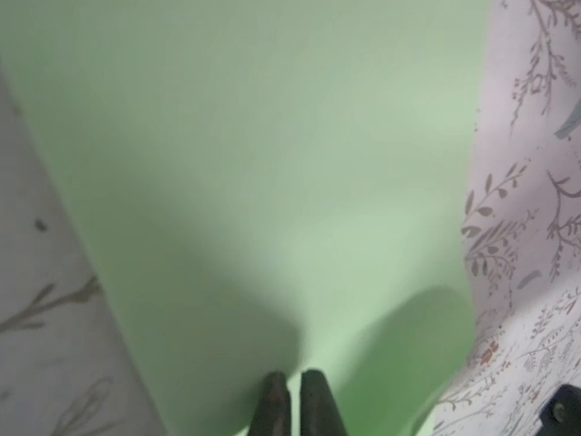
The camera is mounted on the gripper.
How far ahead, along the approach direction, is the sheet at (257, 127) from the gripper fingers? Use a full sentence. In the pointing direction, the distance still to close between the jaws and the sheet at (257, 127) is 0.005 meters.
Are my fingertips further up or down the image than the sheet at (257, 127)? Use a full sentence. The fingertips are further down in the image.
